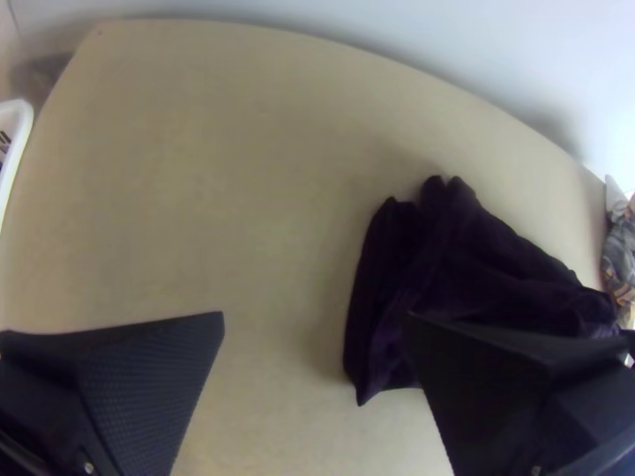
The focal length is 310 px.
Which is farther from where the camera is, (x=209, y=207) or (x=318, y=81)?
(x=318, y=81)

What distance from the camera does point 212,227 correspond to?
25.8cm

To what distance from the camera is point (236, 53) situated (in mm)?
305

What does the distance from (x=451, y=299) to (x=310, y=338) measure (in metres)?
0.139

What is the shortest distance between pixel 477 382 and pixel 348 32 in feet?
1.786

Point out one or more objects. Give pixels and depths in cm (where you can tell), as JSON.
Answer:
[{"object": "white basket", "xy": [16, 142]}, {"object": "dark cloth", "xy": [484, 256], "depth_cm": 28.8}]

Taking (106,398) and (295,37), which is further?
(295,37)

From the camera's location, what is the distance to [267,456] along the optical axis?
0.733 feet

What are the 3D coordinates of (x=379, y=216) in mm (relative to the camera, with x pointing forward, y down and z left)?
(289, -21, -60)

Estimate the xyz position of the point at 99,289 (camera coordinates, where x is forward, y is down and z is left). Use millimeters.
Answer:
(219, 46, 196)

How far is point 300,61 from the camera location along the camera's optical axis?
0.323 meters

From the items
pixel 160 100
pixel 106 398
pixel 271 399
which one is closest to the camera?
pixel 106 398

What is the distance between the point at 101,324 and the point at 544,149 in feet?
2.239

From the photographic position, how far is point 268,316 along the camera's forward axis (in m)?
0.254

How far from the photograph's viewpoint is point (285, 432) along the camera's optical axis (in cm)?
23.3

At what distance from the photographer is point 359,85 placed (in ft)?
1.097

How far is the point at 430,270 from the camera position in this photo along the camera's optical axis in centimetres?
26.9

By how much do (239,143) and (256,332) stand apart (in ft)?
0.587
